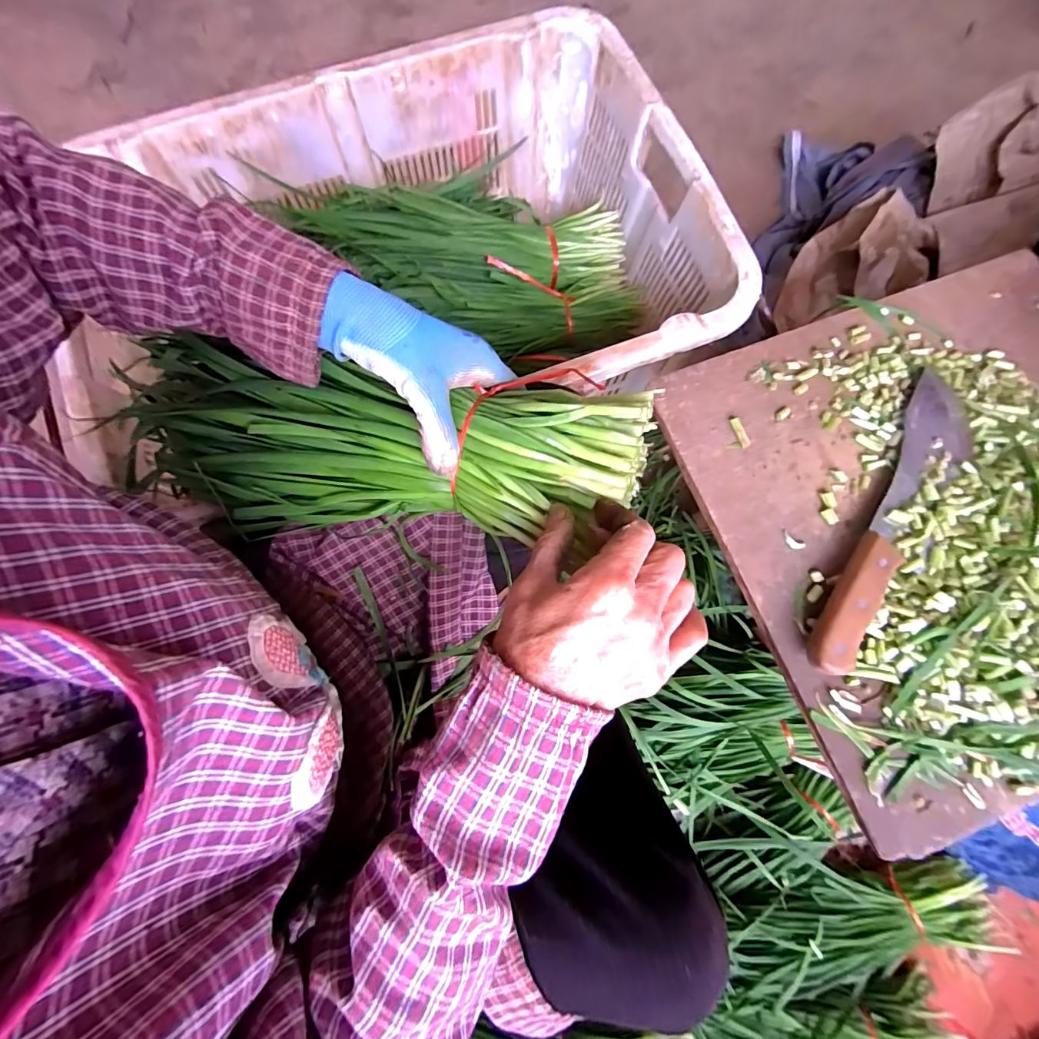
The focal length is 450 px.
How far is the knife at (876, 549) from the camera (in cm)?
37.0
